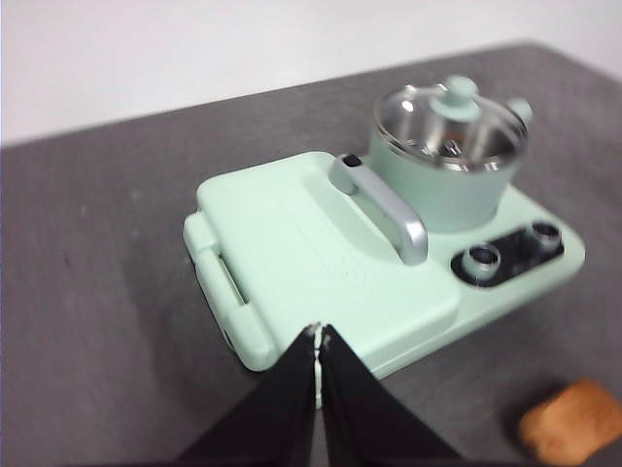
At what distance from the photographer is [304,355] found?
0.101 m

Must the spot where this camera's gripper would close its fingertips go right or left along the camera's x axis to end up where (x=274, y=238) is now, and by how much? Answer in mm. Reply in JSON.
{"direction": "left", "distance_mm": 42}

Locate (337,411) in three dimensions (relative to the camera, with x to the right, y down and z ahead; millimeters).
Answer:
(4, 35, 87)

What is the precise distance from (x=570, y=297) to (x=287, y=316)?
330mm

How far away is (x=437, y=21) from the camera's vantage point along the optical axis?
89.7cm

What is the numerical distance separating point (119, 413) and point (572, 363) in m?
0.416

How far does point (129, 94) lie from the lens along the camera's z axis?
0.691 m

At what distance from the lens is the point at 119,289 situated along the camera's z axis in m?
0.467

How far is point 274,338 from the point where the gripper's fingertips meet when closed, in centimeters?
22.3

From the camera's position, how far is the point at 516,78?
2.909ft

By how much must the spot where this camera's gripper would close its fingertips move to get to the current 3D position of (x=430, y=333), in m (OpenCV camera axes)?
(0.091, 0.052, 0.240)

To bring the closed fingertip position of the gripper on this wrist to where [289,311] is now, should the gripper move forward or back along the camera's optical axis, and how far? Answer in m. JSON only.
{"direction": "forward", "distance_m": 0.227}

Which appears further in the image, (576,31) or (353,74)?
(576,31)

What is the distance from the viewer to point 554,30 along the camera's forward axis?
108.9 cm

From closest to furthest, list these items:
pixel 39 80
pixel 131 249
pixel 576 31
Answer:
pixel 131 249 → pixel 39 80 → pixel 576 31

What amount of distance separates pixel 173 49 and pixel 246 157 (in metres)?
0.208

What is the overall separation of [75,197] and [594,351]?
617 millimetres

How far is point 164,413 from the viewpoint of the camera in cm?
37.6

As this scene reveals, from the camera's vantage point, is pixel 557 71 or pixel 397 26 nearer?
pixel 397 26

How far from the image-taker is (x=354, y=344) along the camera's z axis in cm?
33.1

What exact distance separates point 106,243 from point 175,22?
1.166ft

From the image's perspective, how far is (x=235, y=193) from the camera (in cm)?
45.4

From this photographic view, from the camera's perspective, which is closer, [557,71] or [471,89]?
[471,89]

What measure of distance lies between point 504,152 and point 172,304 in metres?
0.382

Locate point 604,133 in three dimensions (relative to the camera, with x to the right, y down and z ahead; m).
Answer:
(0.478, -0.168, 0.743)

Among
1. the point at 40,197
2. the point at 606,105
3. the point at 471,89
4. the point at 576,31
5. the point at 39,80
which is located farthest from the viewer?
the point at 576,31

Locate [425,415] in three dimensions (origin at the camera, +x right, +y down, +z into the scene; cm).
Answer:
(9.2, 15.7, 38.2)
